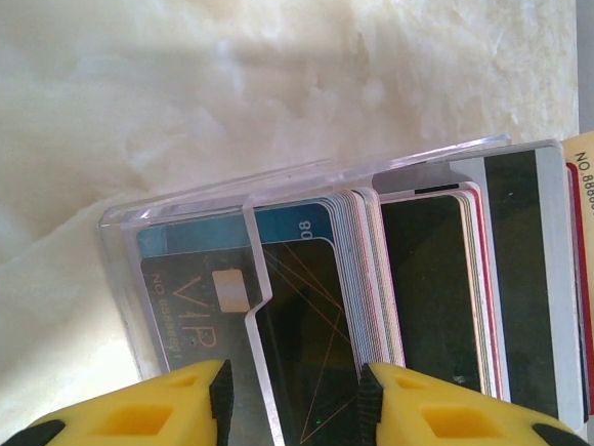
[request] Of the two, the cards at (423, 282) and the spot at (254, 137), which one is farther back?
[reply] The more distant is the spot at (254, 137).
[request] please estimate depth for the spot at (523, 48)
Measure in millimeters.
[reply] The camera is 323 millimeters from the spot at (523, 48).
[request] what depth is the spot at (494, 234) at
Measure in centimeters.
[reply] About 12.3 centimeters.
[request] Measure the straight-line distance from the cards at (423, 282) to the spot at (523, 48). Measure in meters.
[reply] Close to 0.300 meters.
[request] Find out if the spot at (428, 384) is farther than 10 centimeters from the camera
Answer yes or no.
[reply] No.
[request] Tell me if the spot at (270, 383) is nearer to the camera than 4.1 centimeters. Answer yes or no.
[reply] No.
